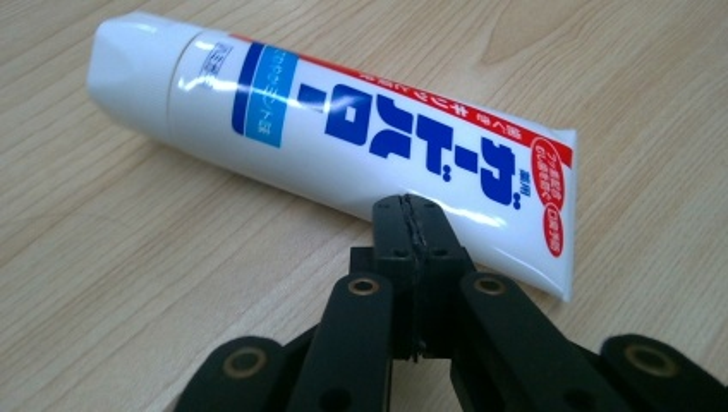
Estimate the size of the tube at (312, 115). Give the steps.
Actual span: about 15.5 cm
Endpoints: (97, 32), (574, 217)
Span in pixels = sqrt((574 - 97)^2 + (217 - 32)^2) = 512 px
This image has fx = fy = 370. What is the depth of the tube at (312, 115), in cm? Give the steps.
Distance from the camera = focal length * actual span / span in pixels = 370 * 15.5 / 512 = 11.2 cm
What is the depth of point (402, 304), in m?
0.076
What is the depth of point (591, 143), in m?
0.141
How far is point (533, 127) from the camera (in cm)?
12.3
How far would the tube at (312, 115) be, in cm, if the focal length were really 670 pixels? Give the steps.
Distance from the camera = focal length * actual span / span in pixels = 670 * 15.5 / 512 = 20.3 cm
